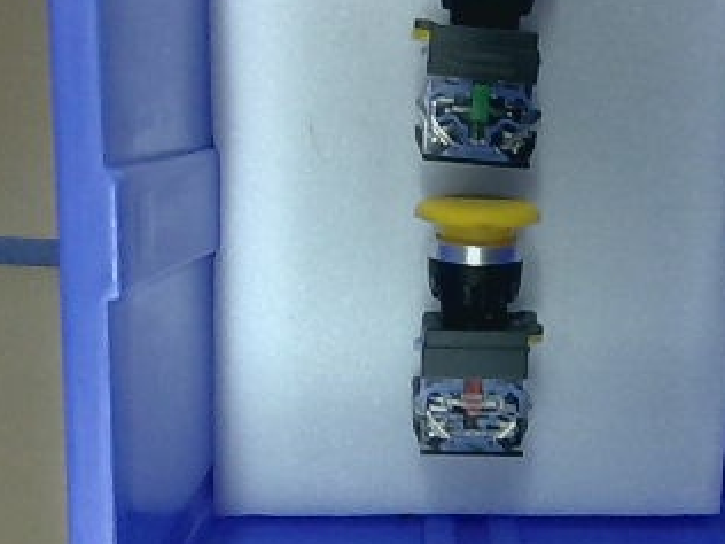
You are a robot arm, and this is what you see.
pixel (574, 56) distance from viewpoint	33.4cm
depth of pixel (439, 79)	31.1cm
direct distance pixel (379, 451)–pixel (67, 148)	16.0cm
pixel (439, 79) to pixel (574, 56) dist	5.2cm
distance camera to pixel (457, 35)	30.7cm
